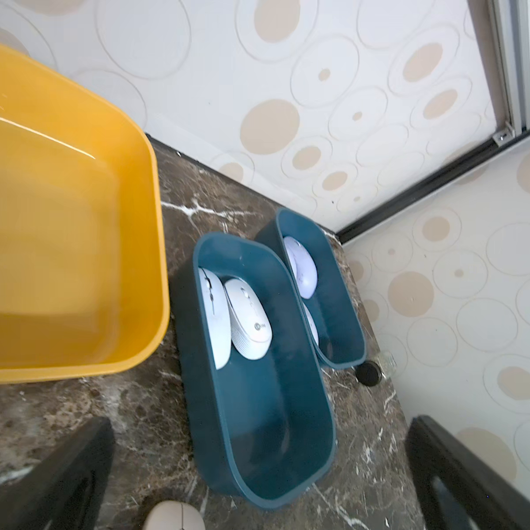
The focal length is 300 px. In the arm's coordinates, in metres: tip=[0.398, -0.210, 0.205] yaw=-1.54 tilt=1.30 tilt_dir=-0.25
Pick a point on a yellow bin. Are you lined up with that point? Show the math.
Yellow bin: at (3, 269)
Going straight down, the gripper lands at: (56, 488)
Error right in the picture ≈ -0.089 m
Error up in the picture ≈ 0.121 m
Picture right, in the arm's axes = (cos(yaw), sin(yaw)) = (cos(-1.54), sin(-1.54)) = (0.031, -1.000)
Picture up, in the arm's axes = (-sin(yaw), cos(yaw)) = (1.000, 0.031)
Move = error right × picture right + error up × picture up = -0.089 × (0.031, -1.000) + 0.121 × (1.000, 0.031) = (0.118, 0.093) m
Goal = tip + move = (0.398, -0.210) + (0.118, 0.093) = (0.516, -0.117) m
Length of the move = √(0.118² + 0.093²) = 0.150 m
Lined up (within 0.02 m)? 0.150 ≥ 0.02, so no
